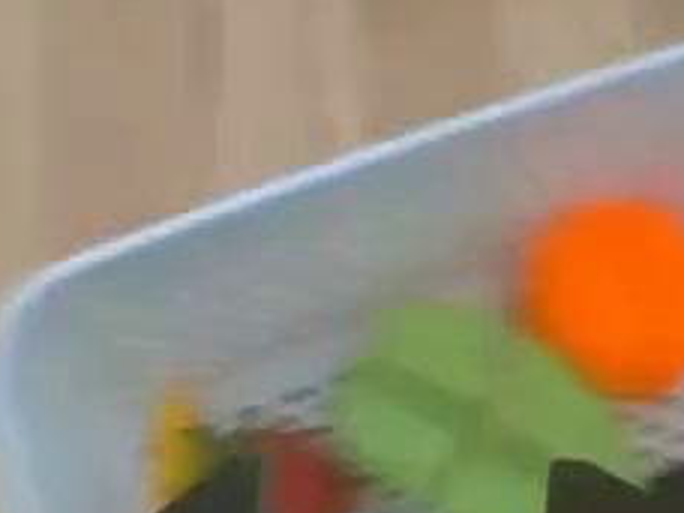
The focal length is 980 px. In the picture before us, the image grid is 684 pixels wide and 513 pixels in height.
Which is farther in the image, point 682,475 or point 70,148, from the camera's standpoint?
point 70,148

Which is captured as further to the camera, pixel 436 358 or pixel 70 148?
pixel 70 148

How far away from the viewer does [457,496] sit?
0.228m

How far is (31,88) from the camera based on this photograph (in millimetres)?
291

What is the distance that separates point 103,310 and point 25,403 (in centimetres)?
2.5

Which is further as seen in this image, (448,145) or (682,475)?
(682,475)

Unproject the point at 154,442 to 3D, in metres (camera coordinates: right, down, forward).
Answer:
(-0.048, 0.048, 0.245)

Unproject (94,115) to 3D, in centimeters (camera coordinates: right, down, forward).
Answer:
(-7.3, -4.1, 29.0)

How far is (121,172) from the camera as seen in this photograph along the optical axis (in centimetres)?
28.5

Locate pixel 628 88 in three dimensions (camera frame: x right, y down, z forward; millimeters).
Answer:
(61, -35, 215)

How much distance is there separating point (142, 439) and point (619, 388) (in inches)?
4.74

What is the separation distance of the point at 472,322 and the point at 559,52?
0.117 m

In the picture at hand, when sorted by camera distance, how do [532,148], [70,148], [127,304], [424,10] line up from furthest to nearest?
[424,10] → [70,148] → [532,148] → [127,304]

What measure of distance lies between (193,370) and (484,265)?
0.080 m

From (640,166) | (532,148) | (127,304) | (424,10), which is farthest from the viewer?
(424,10)

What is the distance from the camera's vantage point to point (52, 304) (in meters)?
0.181

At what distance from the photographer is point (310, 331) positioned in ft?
0.822

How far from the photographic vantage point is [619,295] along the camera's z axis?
0.241 metres

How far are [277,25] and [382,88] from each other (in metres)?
0.038

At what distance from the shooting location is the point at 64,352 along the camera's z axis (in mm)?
189

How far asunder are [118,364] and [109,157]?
94mm

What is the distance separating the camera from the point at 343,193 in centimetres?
20.1

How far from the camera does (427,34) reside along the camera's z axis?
0.313 meters
